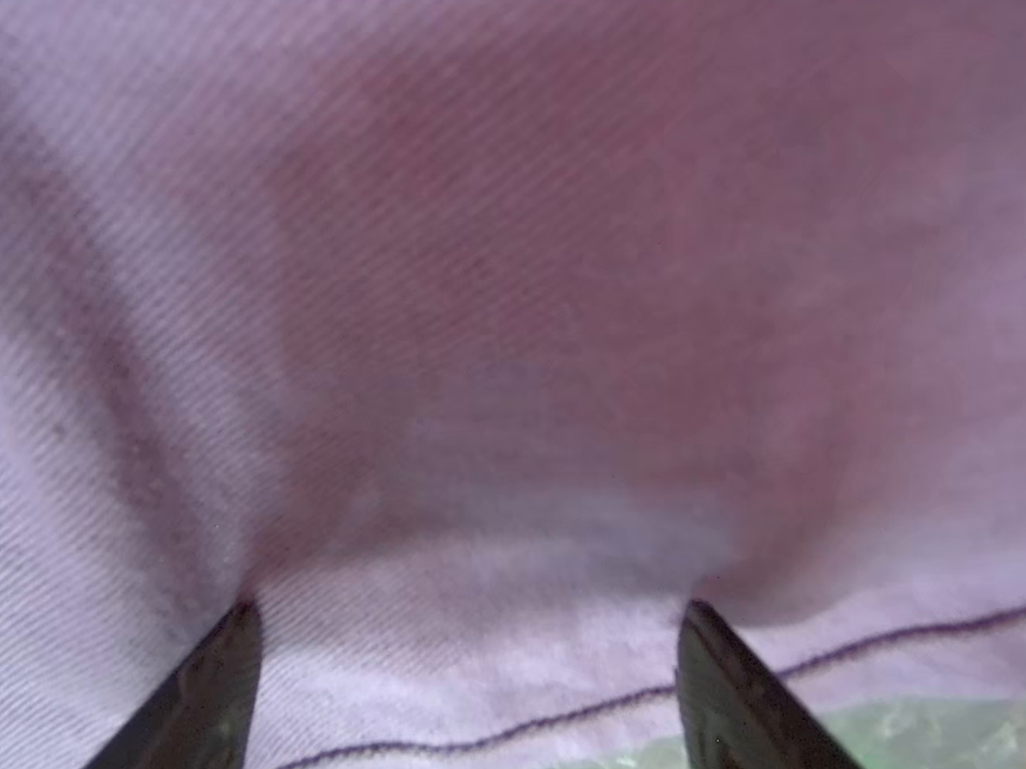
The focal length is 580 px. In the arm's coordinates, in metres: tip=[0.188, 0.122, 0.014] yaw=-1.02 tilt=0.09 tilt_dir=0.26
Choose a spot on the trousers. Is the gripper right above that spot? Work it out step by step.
Trousers: at (449, 189)
Spot straight below the gripper: (455, 608)
Offset right in the image ≈ 0.000 m
Offset up in the image ≈ 0.068 m
Image right, in the arm's axes = (cos(yaw), sin(yaw)) = (cos(-1.02), sin(-1.02)) = (0.523, -0.852)
Image up, in the arm's axes = (-sin(yaw), cos(yaw)) = (0.852, 0.523)
Move = offset right · image right + offset up · image up = 0.000 · (0.523, -0.852) + 0.068 · (0.852, 0.523) = (0.058, 0.036) m
Target = tip + move = (0.188, 0.122) + (0.058, 0.036) = (0.246, 0.158) m
Distance to move = √(0.058² + 0.036²) = 0.068 m
Lined up (within 0.02 m)? 0.068 ≥ 0.02, so no
